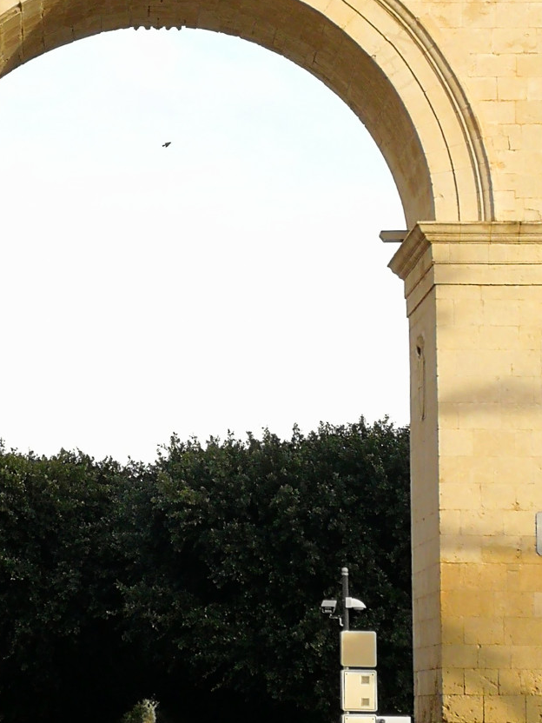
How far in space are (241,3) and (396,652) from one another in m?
20.6

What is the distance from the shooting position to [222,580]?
36.8m

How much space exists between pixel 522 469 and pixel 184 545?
21757mm

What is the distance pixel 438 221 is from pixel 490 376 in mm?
1219

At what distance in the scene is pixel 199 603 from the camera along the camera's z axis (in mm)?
37237

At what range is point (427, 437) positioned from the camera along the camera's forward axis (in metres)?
16.7

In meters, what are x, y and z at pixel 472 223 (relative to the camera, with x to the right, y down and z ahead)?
(1.49, -1.02, 16.26)

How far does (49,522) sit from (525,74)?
24.9 metres

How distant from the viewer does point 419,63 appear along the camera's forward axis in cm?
1653

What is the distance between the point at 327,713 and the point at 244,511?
3929mm

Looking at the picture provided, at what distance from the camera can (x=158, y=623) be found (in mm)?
36897

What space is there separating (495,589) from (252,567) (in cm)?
2099

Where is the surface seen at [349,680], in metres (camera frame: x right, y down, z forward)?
(0.82, 3.37, 23.43)

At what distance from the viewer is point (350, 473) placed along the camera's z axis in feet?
124

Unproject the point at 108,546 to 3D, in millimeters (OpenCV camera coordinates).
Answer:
(-2914, 3295, 39145)

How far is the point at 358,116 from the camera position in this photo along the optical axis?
18.1 meters

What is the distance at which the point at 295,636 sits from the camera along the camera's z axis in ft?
115

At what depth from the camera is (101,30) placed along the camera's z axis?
59.3 ft
